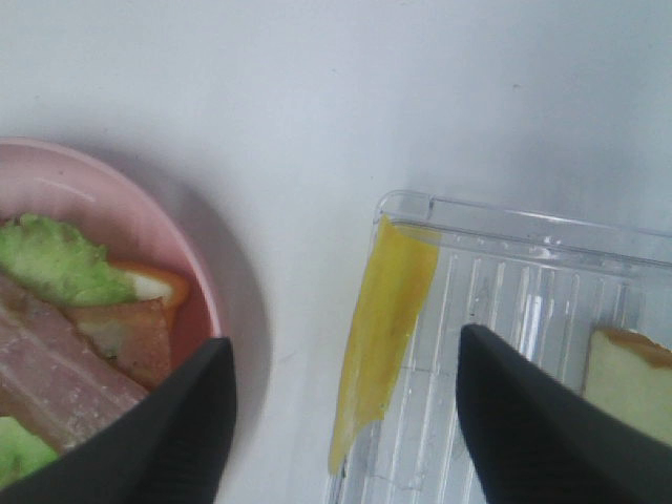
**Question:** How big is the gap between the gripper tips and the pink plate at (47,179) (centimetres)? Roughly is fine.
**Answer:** 20 cm

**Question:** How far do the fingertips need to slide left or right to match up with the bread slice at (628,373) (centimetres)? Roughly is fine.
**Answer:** Right: 12 cm

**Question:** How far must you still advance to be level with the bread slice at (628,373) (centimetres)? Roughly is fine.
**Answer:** 7 cm

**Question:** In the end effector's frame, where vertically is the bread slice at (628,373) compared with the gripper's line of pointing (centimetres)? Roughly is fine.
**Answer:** Down: 5 cm

